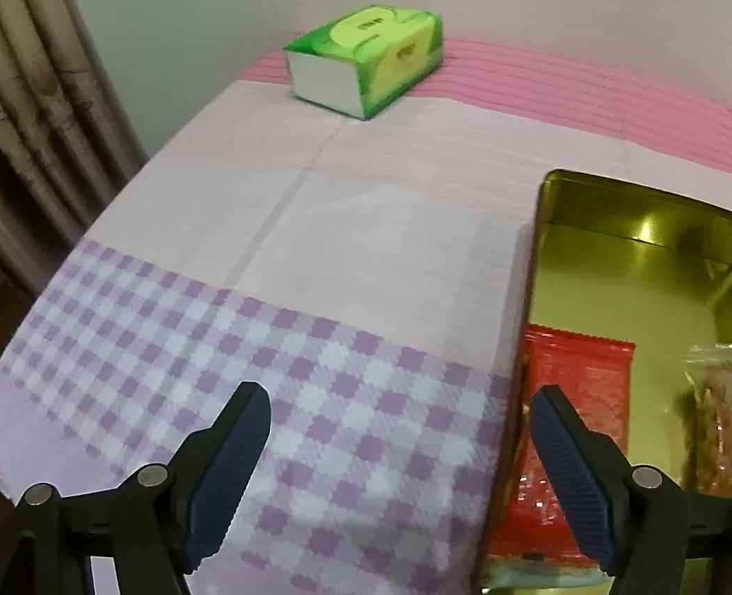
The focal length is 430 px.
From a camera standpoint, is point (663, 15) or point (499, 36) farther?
point (499, 36)

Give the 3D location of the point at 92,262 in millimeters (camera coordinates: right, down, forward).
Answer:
(-221, -24, 295)

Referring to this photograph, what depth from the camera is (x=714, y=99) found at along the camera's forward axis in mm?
330

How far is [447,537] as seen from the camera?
0.173 meters

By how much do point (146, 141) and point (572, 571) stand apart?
1.033 m

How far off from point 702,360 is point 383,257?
199mm

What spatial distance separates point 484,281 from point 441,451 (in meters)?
0.105

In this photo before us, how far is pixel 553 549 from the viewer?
0.140 metres

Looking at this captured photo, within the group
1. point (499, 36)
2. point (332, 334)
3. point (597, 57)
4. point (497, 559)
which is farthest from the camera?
point (499, 36)

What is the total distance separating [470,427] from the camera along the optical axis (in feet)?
0.659

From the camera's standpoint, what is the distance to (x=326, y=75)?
1.111 ft

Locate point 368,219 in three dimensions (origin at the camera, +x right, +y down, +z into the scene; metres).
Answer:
(0.001, -0.052, 0.284)

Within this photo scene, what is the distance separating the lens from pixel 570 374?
17.9 cm

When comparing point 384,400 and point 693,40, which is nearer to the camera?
point 384,400

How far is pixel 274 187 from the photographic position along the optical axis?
314 millimetres

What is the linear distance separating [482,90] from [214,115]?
10.57 inches

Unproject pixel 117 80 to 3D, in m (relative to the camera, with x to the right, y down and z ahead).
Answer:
(-0.535, -0.445, 0.714)

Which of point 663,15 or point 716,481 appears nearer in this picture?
point 716,481

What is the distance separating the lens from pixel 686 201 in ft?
0.680

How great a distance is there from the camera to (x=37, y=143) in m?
0.622

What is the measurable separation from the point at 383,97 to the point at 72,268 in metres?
0.307

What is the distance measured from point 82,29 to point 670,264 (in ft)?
3.349

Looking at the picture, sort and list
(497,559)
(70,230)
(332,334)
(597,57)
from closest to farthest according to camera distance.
1. (497,559)
2. (332,334)
3. (597,57)
4. (70,230)
